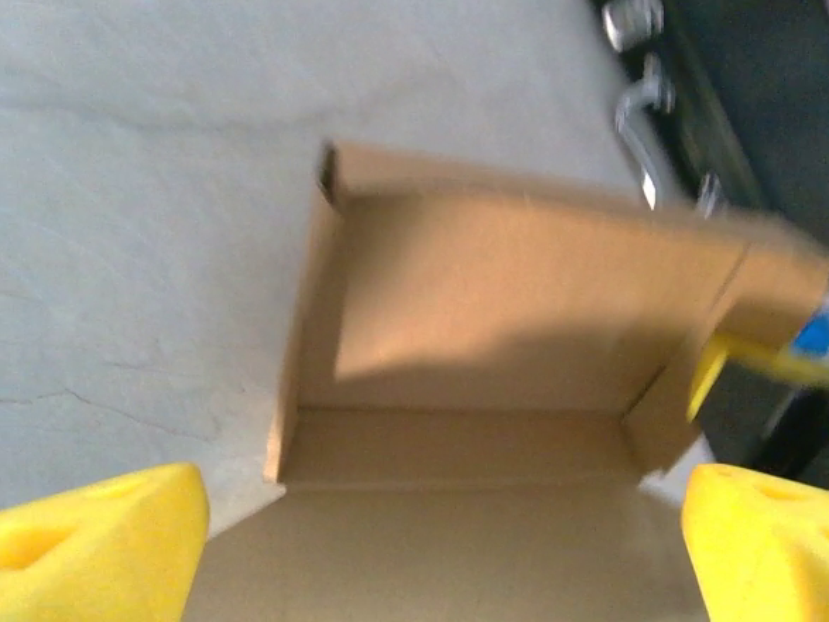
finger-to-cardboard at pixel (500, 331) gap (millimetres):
161
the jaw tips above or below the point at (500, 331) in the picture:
below
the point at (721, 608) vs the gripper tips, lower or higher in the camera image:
lower
